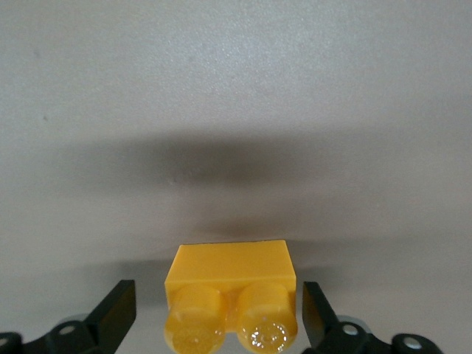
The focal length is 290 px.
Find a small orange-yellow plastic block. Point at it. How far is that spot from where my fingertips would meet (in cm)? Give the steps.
Where the fingertips would meet: pixel (220, 288), depth ≈ 16.4 cm
Small orange-yellow plastic block: pixel (237, 287), depth ≈ 13.5 cm
Ahead = object depth − fingertip depth = 13.5 − 16.4 = -2.9 cm
Right of the fingertips ≈ 1.0 cm
Down from the fingertips ≈ -1.2 cm
Distance = √(ahead² + right² + down²) = √((-2.9)² + 1.0² + (-1.2)²) = 3.3 cm
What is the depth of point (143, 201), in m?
0.16
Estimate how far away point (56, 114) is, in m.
0.15
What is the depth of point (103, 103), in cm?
14.7
